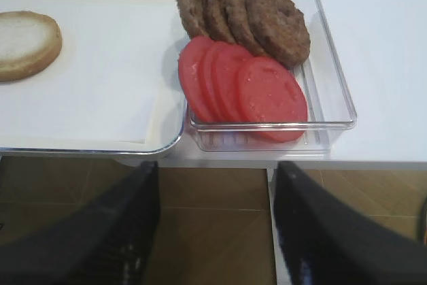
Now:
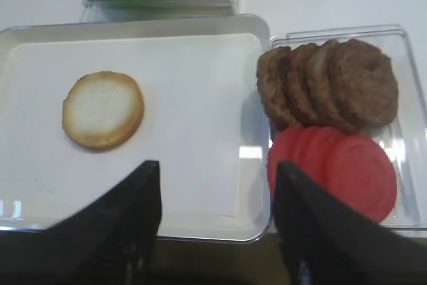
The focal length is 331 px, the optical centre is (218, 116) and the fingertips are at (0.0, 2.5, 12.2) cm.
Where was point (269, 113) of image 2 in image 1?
[187, 25]
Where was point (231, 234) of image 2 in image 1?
[136, 149]
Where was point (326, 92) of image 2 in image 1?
[242, 16]
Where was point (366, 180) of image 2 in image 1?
[278, 100]
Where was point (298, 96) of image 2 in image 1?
[217, 17]
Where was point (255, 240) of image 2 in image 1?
[162, 151]
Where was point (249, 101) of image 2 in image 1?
[172, 47]
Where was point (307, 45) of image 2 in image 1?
out of view
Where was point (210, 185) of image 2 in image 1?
[121, 115]
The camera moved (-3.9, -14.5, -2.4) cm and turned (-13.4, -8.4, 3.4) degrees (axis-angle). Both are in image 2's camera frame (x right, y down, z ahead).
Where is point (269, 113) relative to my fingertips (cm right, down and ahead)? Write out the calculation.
Same point in image 1: (187, 25)
Lens distortion: small
With the camera's turn undone = (187, 25) rotated by (13.4, 8.4, -3.4) degrees = (227, -64)
Shift in y = -64 - 113 = -177 px
Pixels from centre = -64 - 116 = -180 px
Depth = (focal length · move down - pixels from centre · move ahead) / shift = (331 · (-14.5) - (-180) · (-2.4)) / (-177) = (-4799.5 - 432) / (-177) = -5231.5 / (-177) = 29.6 cm
Right of the camera = (x - centre x) · depth / focal length = (269 - 218) · 29.6 / 331 = 4.6 cm
Down from the camera = (y - centre y) · depth / focal length = (113 - 116) · 29.6 / 331 = -0.3 cm
Offset = (right, down, depth) - fingertips = (4.6, -0.3, 29.6) - (0.0, 2.5, 12.2) = (4.6, -2.8, 17.4) cm
Between the fingers? no
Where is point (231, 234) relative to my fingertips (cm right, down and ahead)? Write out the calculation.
Same point in image 1: (136, 149)
Lens distortion: small
With the camera's turn undone = (136, 149) rotated by (13.4, 8.4, -3.4) degrees = (186, 75)
Shift in y = 75 - 234 = -159 px
Pixels from centre = 75 - 116 = -41 px
Depth = (focal length · move down - pixels from centre · move ahead) / shift = (331 · (-14.5) - (-41) · (-2.4)) / (-159) = (-4799.5 - 98.4) / (-159) = -4897.9 / (-159) = 30.8 cm
Right of the camera = (x - centre x) · depth / focal length = (231 - 218) · 30.8 / 331 = 1.2 cm
Down from the camera = (y - centre y) · depth / focal length = (234 - 116) · 30.8 / 331 = 11.0 cm
Offset = (right, down, depth) - fingertips = (1.2, 11.0, 30.8) - (0.0, 2.5, 12.2) = (1.2, 8.5, 18.6) cm
Between the fingers? no
